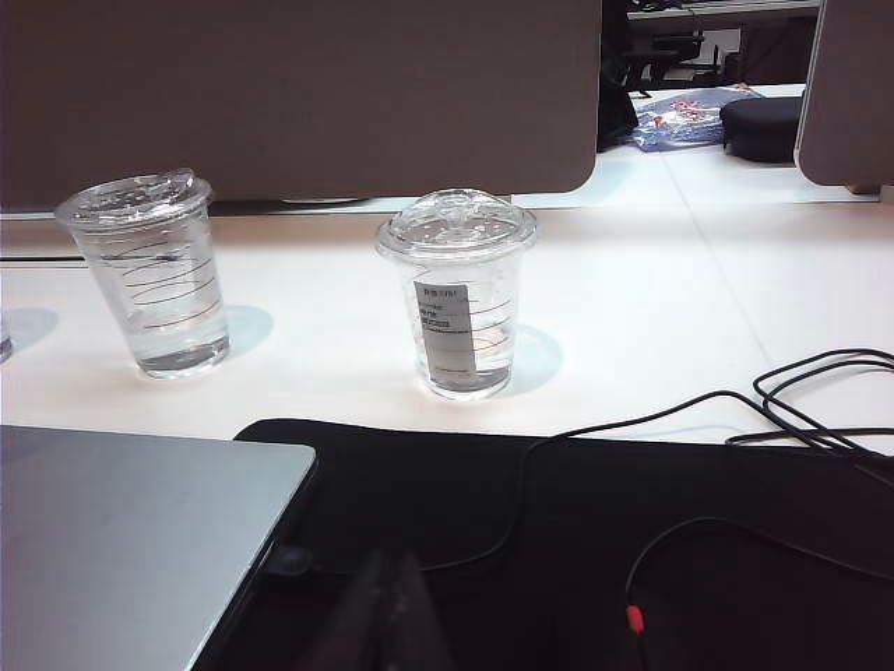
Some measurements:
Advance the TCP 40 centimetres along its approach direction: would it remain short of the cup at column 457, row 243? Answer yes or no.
no
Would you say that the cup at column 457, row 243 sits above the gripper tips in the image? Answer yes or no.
yes
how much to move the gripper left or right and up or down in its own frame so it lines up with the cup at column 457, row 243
right by 0.5 centimetres and down by 5.6 centimetres
